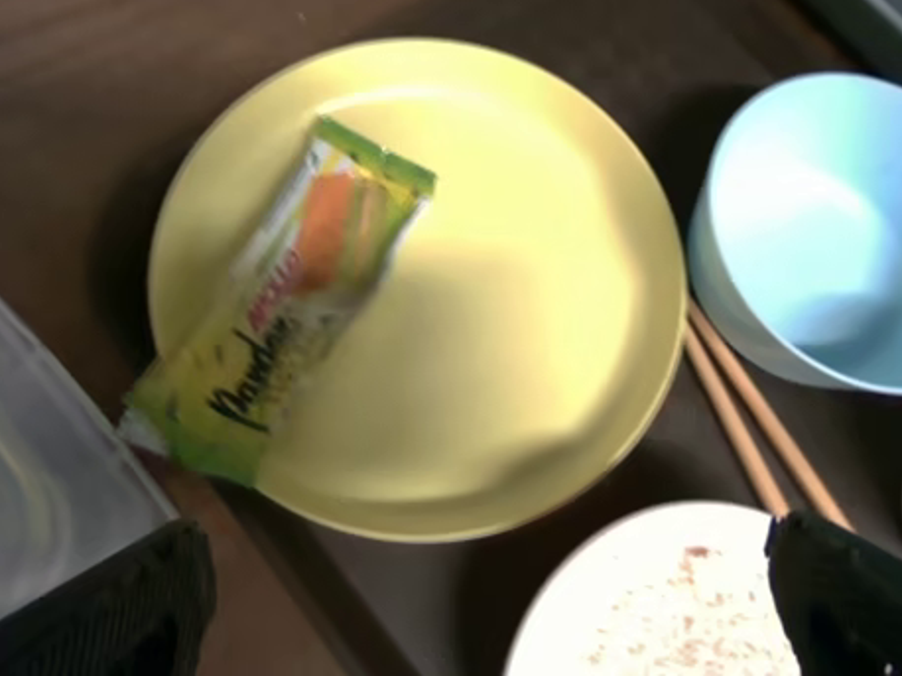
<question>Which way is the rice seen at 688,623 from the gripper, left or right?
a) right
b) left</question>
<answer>a</answer>
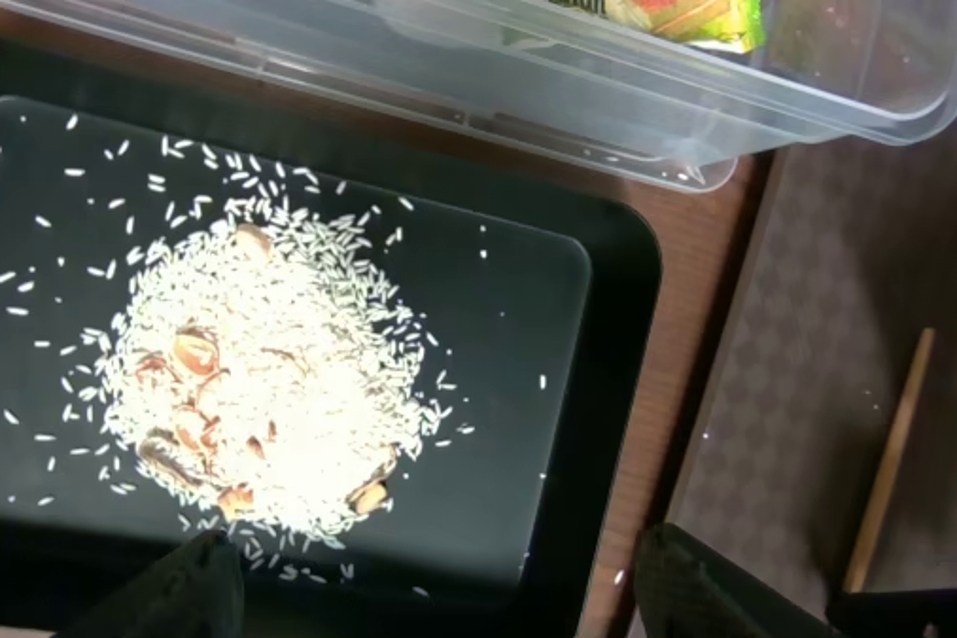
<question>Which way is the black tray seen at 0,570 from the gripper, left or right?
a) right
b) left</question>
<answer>b</answer>
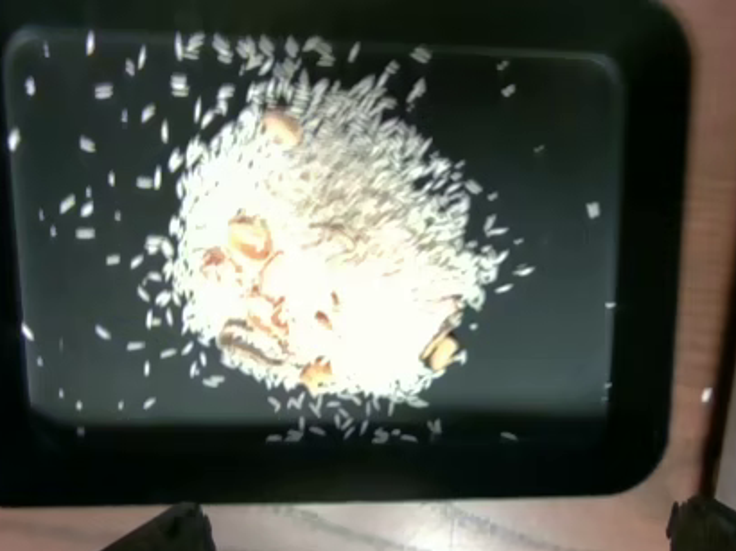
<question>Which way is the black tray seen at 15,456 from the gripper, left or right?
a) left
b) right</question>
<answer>a</answer>
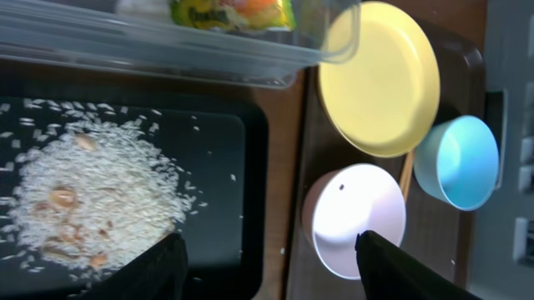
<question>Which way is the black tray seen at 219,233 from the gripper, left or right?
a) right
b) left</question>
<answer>b</answer>
